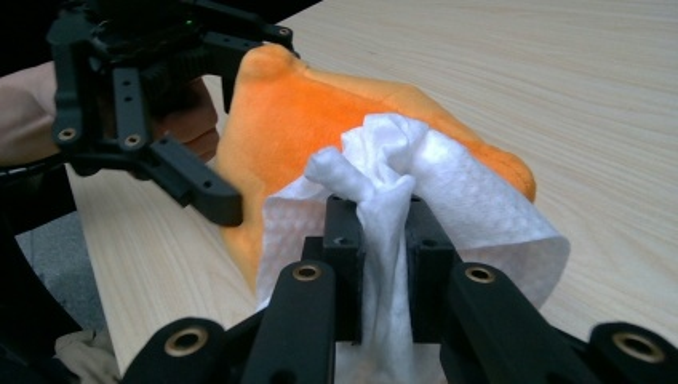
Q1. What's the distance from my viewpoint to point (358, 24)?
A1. That's 18.7 inches.

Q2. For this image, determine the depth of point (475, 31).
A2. It's roughly 15.3 inches from the lens.

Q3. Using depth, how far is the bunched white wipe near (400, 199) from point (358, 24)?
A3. About 17.8 inches, straight-line.

